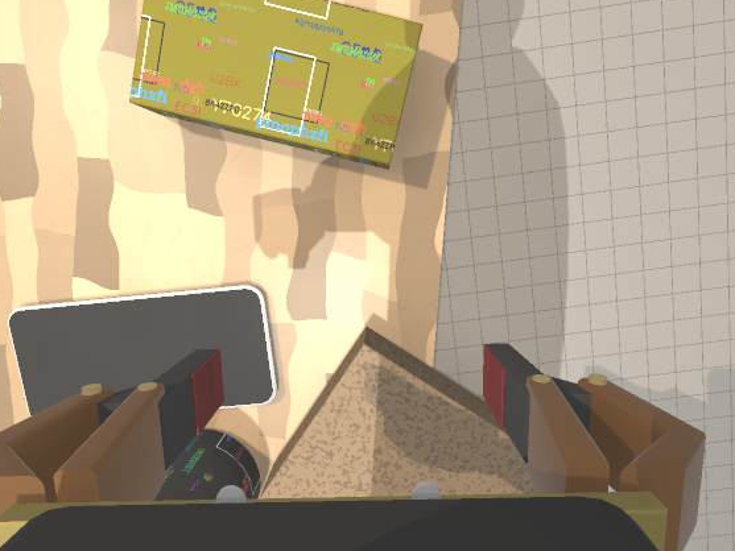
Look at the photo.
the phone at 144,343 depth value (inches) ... 11
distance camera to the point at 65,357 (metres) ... 0.29
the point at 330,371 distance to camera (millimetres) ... 295
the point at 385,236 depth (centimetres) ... 28
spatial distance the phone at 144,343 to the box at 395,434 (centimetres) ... 16
